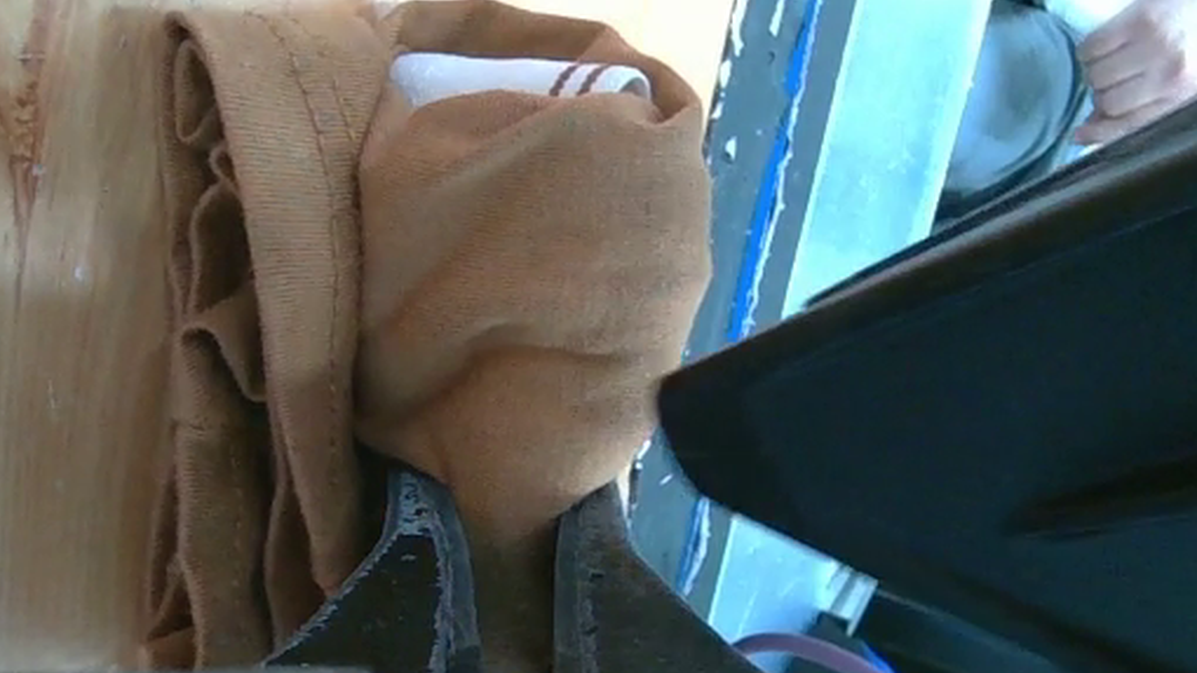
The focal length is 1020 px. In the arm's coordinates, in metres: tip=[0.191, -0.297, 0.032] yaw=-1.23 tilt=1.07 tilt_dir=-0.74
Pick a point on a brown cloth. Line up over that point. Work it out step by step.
Brown cloth: at (440, 270)
Spot straight below the gripper: (365, 424)
Error right in the picture ≈ -0.020 m, ignoring height (the point only appears right of the landing spot because of the viewpoint)
Error up in the picture ≈ 0.040 m
Picture right, in the arm's axes = (cos(yaw), sin(yaw)) = (cos(-1.23), sin(-1.23)) = (0.334, -0.942)
Picture up, in the arm's axes = (-sin(yaw), cos(yaw)) = (0.942, 0.334)
Move = error right × picture right + error up × picture up = -0.020 × (0.334, -0.942) + 0.040 × (0.942, 0.334) = (0.031, 0.032) m
New position = tip + move = (0.191, -0.297) + (0.031, 0.032) = (0.222, -0.265) m
Length of the move = √(0.031² + 0.032²) = 0.045 m
Lined up before the move (within 0.02 m)? 0.045 ≥ 0.02, so no
